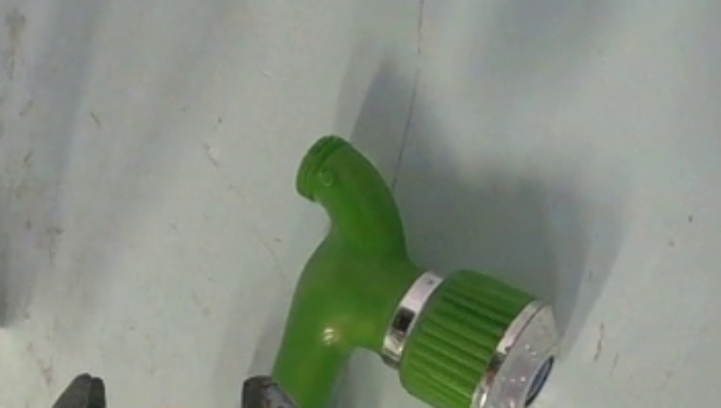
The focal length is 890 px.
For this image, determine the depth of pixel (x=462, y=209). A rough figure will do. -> approximately 264 mm
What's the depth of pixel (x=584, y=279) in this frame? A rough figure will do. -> approximately 250 mm
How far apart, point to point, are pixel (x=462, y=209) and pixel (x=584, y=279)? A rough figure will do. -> approximately 38 mm
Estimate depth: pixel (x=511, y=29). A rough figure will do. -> approximately 259 mm
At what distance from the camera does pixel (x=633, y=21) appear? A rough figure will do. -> approximately 247 mm
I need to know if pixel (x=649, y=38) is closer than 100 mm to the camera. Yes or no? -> no
